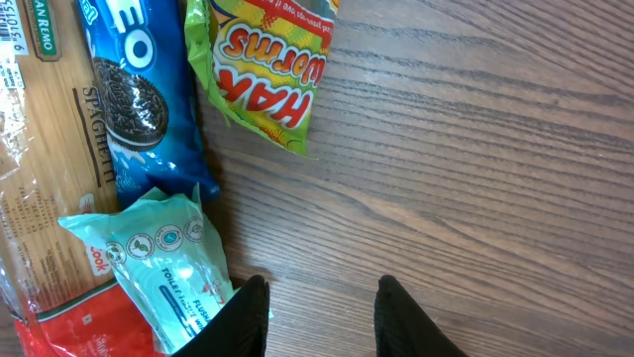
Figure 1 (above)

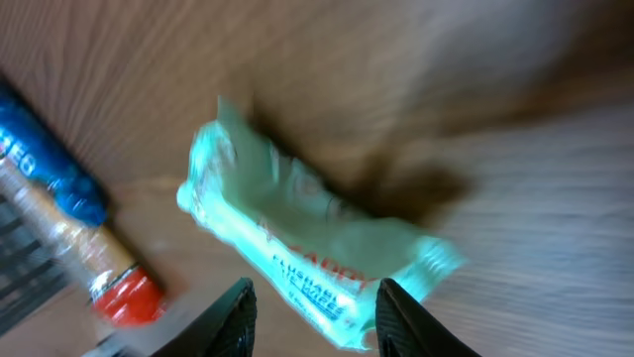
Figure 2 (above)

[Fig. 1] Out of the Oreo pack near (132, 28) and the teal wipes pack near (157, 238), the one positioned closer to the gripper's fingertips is the teal wipes pack.
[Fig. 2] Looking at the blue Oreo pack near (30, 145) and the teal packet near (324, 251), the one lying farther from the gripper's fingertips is the blue Oreo pack.
